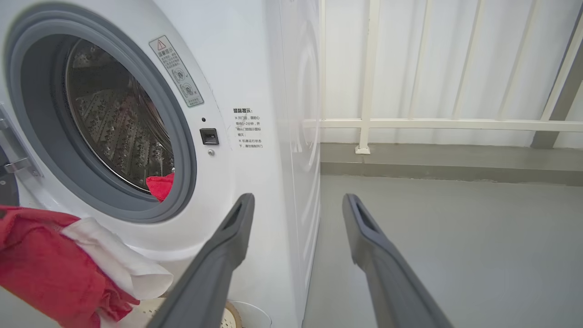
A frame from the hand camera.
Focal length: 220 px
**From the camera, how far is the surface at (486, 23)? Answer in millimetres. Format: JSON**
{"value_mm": 889}

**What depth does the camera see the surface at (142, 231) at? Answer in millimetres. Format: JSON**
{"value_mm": 419}

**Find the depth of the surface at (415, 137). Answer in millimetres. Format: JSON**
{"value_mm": 1220}

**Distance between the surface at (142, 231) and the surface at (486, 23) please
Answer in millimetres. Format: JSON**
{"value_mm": 1416}

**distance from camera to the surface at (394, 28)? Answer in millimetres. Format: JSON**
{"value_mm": 997}

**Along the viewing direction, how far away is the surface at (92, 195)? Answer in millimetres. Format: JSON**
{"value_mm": 408}

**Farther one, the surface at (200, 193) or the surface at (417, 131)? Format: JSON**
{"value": "surface at (417, 131)"}

